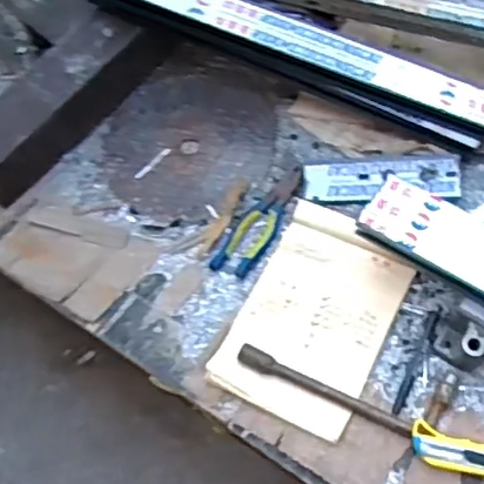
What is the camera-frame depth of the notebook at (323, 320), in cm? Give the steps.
Edge pixels: (354, 220), (257, 407)
Actual span across the line of sight ≈ 25.8 cm
Apparent span = √((354 − 257)² + (407 − 220)²) = 211 px
Focal length ≈ 690 px
Distance = focal length × actual span / apparent span = 690 × 25.8 / 211 = 84.4 cm
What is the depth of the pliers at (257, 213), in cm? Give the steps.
Edge pixels: (296, 166), (218, 270)
Actual span across the line of sight ≈ 17.4 cm
Apparent span = √((296 − 218)² + (270 − 166)²) = 130 px
Distance = focal length × actual span / apparent span = 690 × 17.4 / 130 = 92.4 cm
